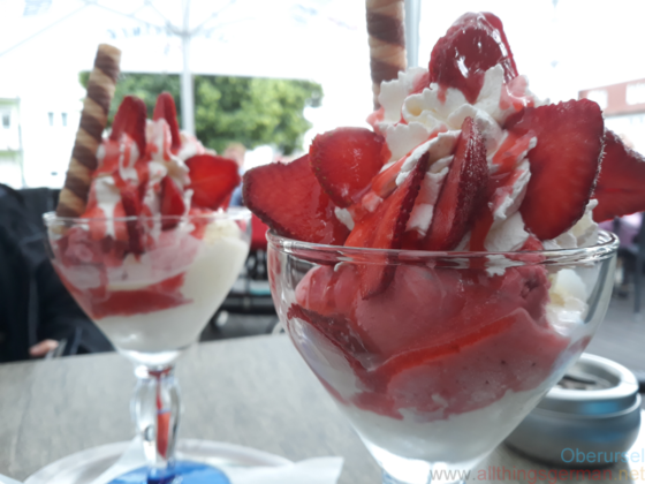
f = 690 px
The depth of the rolled wafer biscuit @ 89,131 exceeds that of the strawberry sundae @ 448,248 by 155 mm.
The distance from the camera to the red strawberry @ 386,231 is 222 mm.
In camera coordinates, the sundae glass @ 151,263 has a depth of 339 mm.
The spot at 370,168 has a depth from the camera of 258 mm.
The 3D distance between the strawberry sundae @ 448,248 and the rolled wafer biscuit @ 89,131 comes to 237 mm.
Taking depth into account, the red strawberry @ 386,231 and the sundae glass @ 151,263 are 158 mm apart.
In the comparison between the spot at 169,169 and the spot at 439,334, the closer to the camera is the spot at 439,334.
